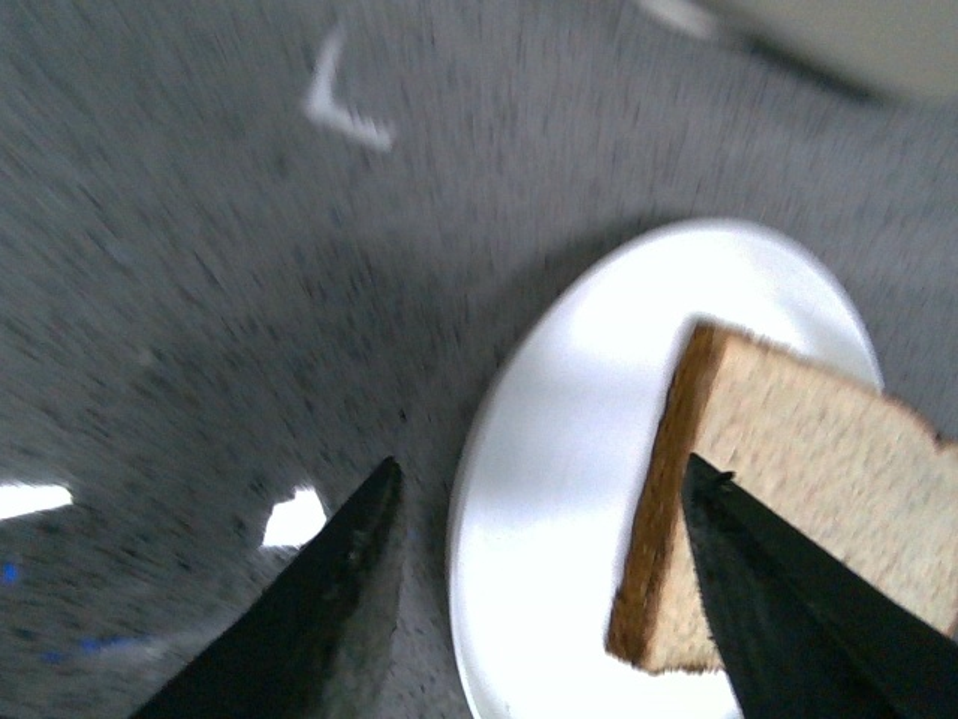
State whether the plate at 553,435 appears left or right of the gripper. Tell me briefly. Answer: Right, I think.
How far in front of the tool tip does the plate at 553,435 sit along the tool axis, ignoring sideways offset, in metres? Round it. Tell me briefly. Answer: Close to 0.05 metres.
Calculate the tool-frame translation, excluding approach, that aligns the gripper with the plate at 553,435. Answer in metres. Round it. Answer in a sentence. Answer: Go 0.01 metres to the right and 0.03 metres down.
